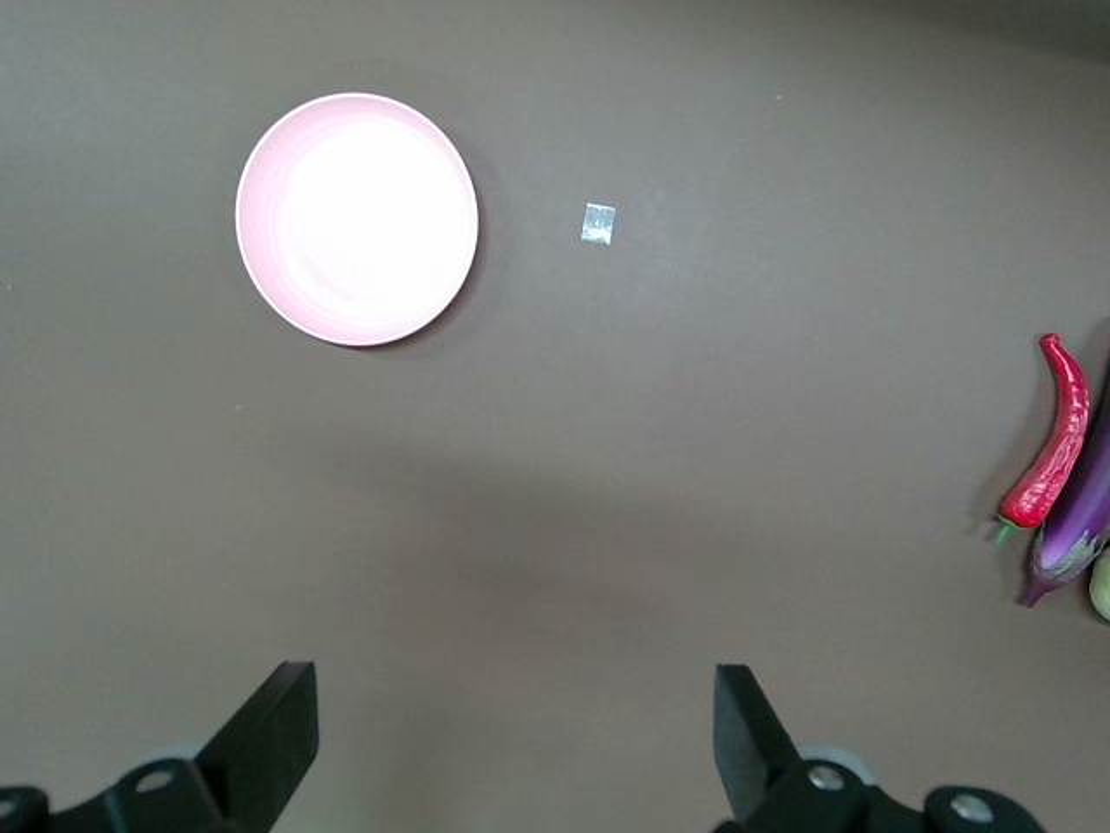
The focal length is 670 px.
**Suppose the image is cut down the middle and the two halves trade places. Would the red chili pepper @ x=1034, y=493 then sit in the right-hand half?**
no

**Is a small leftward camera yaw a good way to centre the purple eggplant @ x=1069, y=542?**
no

